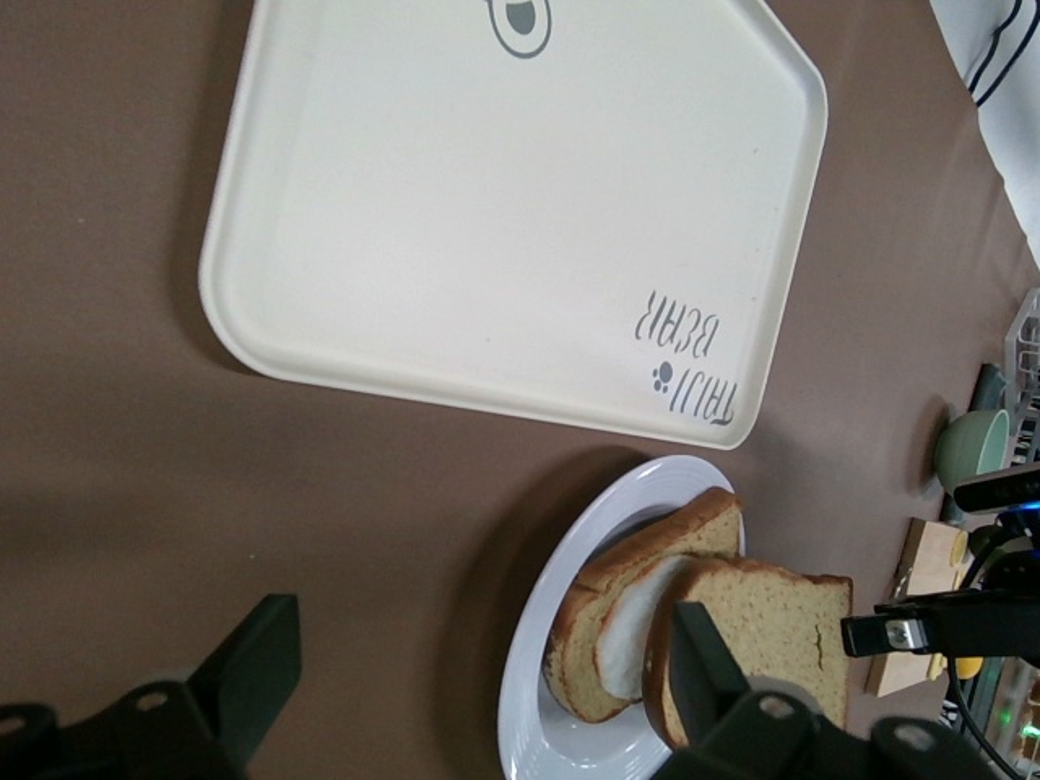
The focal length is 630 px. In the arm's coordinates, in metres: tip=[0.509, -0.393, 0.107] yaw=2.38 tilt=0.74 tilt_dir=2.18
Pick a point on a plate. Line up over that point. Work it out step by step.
Plate: at (543, 743)
Going straight down, the gripper lands at: (307, 512)
Gap right in the image ≈ 0.102 m
Gap up in the image ≈ -0.153 m
Image right, in the arm's axes = (cos(yaw), sin(yaw)) = (cos(2.38), sin(2.38)) = (-0.724, 0.690)
Image up, in the arm's axes = (-sin(yaw), cos(yaw)) = (-0.690, -0.724)
Move = gap right × image right + gap up × image up = 0.102 × (-0.724, 0.690) + (-0.153) × (-0.690, -0.724) = (0.032, 0.181) m
Target = tip + move = (0.509, -0.393) + (0.032, 0.181) = (0.541, -0.212) m
Length of the move = √(0.032² + 0.181²) = 0.184 m
Lined up before the move (within 0.02 m)? 0.184 ≥ 0.02, so no
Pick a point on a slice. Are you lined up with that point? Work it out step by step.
Slice: at (777, 616)
Going straight down, the gripper lands at: (307, 512)
Gap right in the image ≈ 0.237 m
Gap up in the image ≈ -0.112 m
Image right, in the arm's axes = (cos(yaw), sin(yaw)) = (cos(2.38), sin(2.38)) = (-0.724, 0.690)
Image up, in the arm's axes = (-sin(yaw), cos(yaw)) = (-0.690, -0.724)
Move = gap right × image right + gap up × image up = 0.237 × (-0.724, 0.690) + (-0.112) × (-0.690, -0.724) = (-0.094, 0.245) m
Target = tip + move = (0.509, -0.393) + (-0.094, 0.245) = (0.415, -0.148) m
Length of the move = √((-0.094)² + 0.245²) = 0.262 m
Lined up (within 0.02 m)? 0.262 ≥ 0.02, so no
